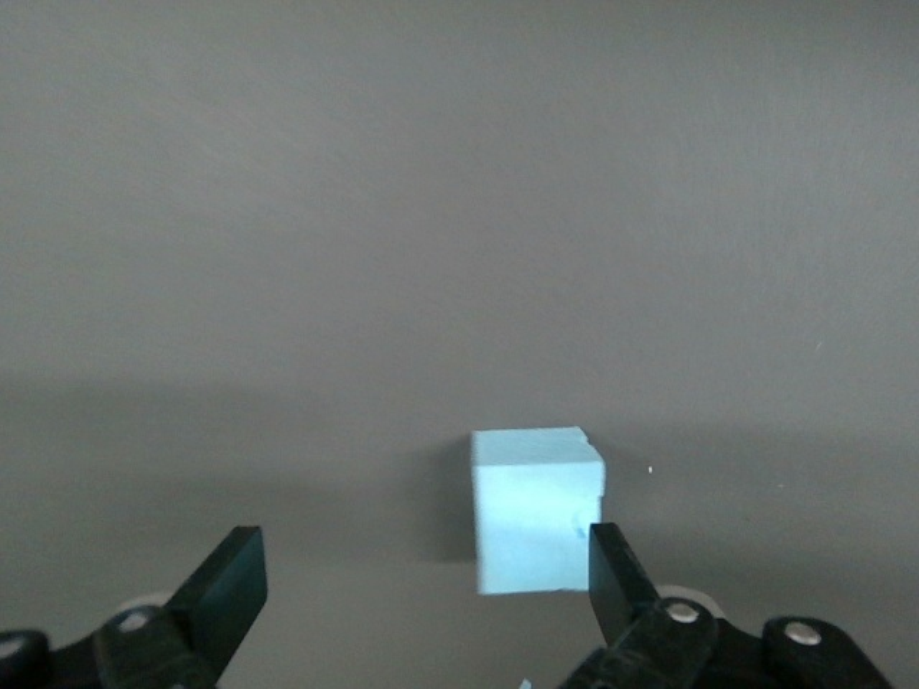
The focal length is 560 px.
Input: Is my end effector aligned on the blue block at x=534, y=507 inside 1 in?
Output: No
Input: how far do I still have to push forward to be even with the blue block at x=534, y=507
Output: Around 3.8 in forward.
